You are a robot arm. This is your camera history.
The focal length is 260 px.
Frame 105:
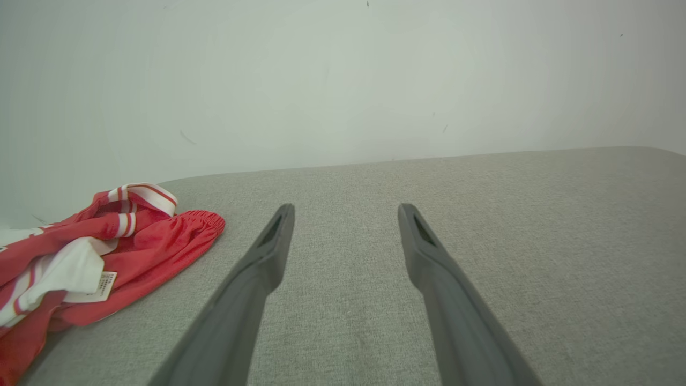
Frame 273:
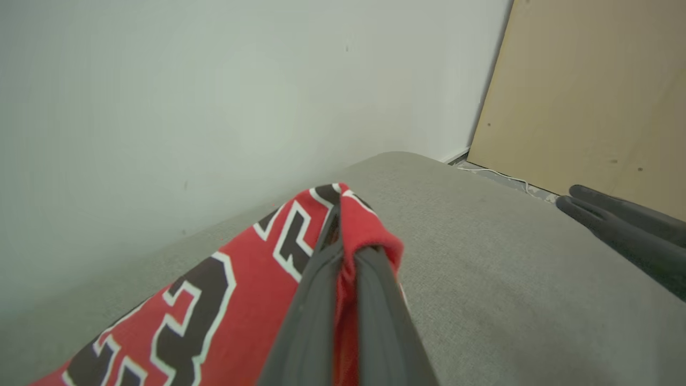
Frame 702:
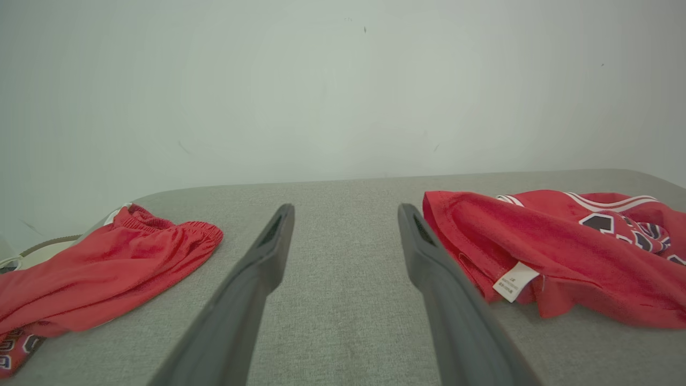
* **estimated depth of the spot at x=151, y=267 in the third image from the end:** 9 inches.
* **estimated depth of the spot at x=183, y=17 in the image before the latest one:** 14 inches.
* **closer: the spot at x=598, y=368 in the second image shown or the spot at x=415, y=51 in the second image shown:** The spot at x=598, y=368 in the second image shown.
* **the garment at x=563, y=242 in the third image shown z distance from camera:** 9 inches.
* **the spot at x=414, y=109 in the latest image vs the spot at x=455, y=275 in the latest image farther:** The spot at x=414, y=109 in the latest image.
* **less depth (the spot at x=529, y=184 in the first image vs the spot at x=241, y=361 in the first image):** The spot at x=241, y=361 in the first image.
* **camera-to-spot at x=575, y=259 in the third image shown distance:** 8 inches.
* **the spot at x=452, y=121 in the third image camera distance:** 23 inches.
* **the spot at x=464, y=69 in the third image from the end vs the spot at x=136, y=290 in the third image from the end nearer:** The spot at x=136, y=290 in the third image from the end.
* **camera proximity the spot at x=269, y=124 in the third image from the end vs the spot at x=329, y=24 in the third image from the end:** The spot at x=329, y=24 in the third image from the end.
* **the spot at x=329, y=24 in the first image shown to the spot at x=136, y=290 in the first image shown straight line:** 19 inches.
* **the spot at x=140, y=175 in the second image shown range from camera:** 15 inches.
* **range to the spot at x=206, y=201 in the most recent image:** 15 inches.
